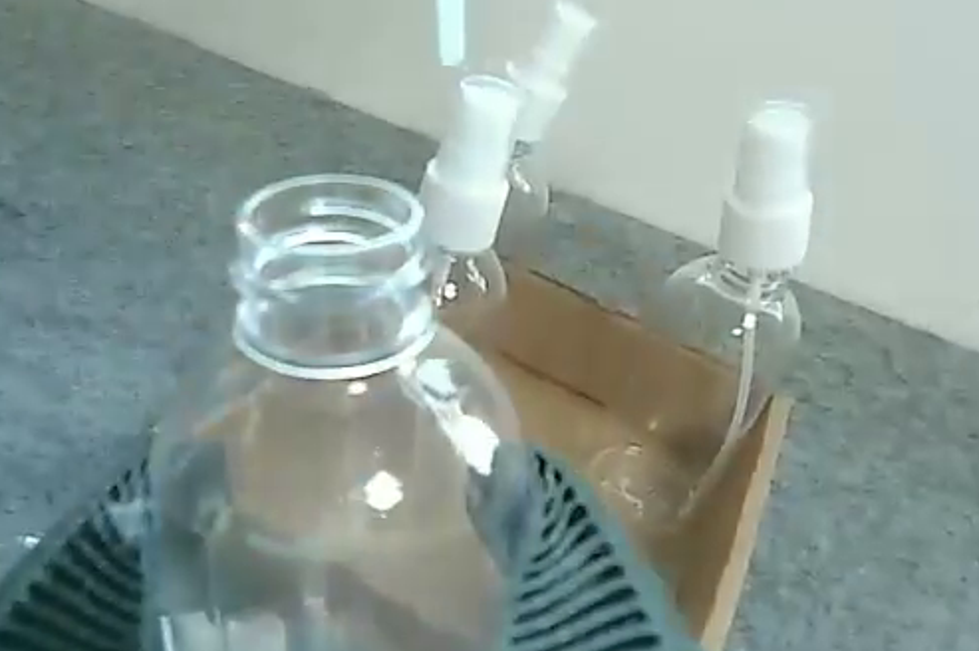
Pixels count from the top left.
Give me the longest visible dimension of the white spray cap at (763, 235).
(A) 44mm (B) 71mm
A
Teleop here, how wide is the white spray cap at (763, 235) so I can set the jaws?
(A) 18mm (B) 30mm
A
What distance separates the box at (564, 354) from the camera?
(A) 698mm (B) 341mm
B
